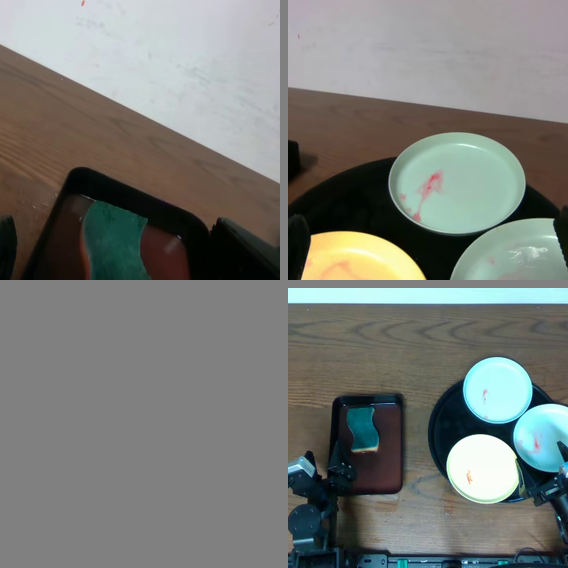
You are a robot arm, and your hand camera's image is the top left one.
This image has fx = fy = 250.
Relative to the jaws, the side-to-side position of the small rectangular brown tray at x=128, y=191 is 16 mm to the right.
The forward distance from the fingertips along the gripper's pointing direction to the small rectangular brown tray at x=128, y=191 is 168 mm.
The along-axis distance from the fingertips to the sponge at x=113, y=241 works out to 111 mm.
